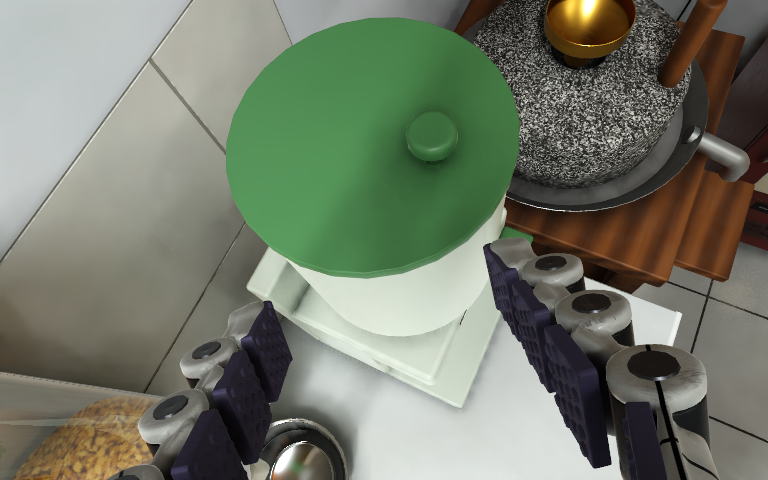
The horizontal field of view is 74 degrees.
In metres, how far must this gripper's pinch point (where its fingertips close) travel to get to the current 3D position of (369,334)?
0.45

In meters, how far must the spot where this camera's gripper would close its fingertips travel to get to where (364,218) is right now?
0.19

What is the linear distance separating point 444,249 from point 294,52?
0.20m

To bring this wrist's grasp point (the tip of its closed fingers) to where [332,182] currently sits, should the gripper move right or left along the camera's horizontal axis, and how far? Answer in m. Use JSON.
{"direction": "left", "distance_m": 0.035}

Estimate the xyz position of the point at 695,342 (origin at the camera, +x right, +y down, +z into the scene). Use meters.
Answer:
(0.904, 0.297, 1.484)

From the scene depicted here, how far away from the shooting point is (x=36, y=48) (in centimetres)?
32.9

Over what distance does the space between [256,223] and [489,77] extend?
18.9 cm

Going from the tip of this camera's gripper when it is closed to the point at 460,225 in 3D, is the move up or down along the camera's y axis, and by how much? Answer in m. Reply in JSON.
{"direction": "up", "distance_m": 0.034}

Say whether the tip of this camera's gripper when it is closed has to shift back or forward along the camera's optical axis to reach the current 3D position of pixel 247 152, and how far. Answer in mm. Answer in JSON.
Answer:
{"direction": "forward", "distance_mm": 213}

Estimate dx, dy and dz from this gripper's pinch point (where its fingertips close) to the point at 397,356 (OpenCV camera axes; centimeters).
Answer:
(1.5, 10.5, 42.5)

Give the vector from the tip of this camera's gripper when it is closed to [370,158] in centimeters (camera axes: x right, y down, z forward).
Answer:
(-1.0, -8.0, 19.8)

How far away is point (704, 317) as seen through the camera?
4.939 ft

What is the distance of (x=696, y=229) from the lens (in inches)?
40.03

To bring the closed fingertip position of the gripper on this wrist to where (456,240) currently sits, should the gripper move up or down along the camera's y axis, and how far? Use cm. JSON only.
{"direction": "up", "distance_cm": 2.5}

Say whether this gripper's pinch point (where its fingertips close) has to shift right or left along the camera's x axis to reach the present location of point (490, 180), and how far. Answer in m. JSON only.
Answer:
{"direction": "right", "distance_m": 0.068}

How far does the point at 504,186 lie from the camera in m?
0.32

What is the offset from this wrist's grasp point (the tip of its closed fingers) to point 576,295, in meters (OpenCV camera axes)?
(0.042, -0.013, -0.035)

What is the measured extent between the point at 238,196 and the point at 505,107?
191 millimetres

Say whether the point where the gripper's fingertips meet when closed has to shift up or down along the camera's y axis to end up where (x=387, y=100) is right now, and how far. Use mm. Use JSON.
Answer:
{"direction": "up", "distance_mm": 124}

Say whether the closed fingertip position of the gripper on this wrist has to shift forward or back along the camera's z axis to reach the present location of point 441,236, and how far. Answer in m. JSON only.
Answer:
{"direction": "forward", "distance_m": 0.170}
